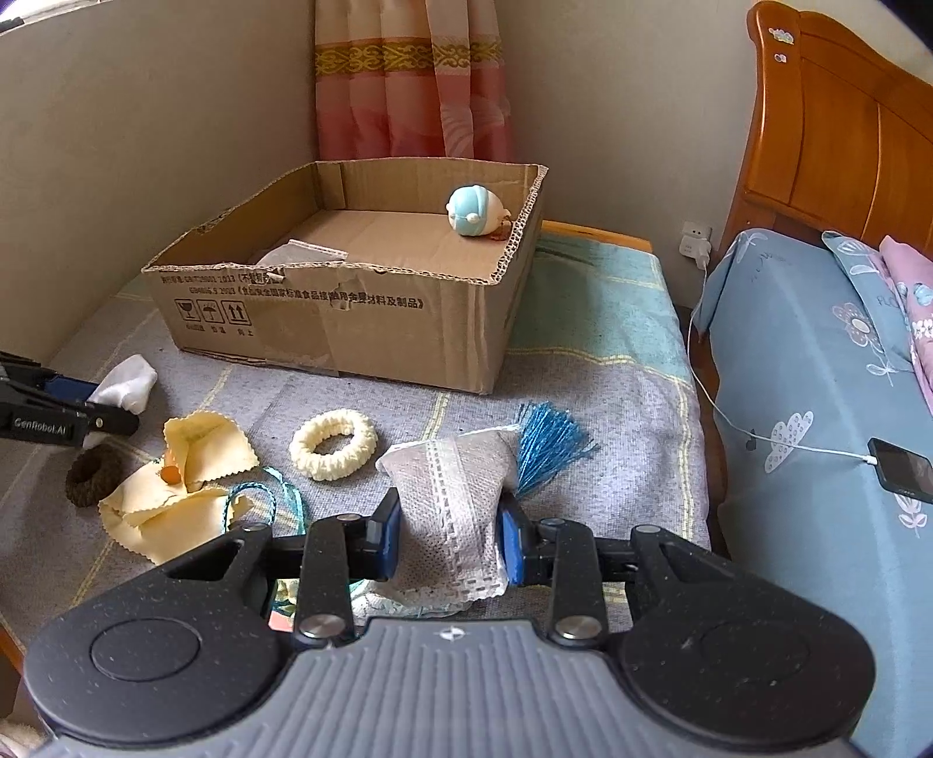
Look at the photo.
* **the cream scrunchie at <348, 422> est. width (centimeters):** 5
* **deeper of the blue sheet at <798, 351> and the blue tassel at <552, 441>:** blue sheet
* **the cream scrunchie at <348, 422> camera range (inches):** 9
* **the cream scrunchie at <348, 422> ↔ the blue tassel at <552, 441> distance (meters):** 0.11
